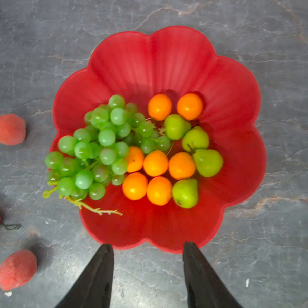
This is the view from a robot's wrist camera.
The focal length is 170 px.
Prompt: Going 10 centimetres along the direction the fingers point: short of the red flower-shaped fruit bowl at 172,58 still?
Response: yes

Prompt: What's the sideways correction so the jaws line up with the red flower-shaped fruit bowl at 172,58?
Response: 3.7 centimetres right, more or less.

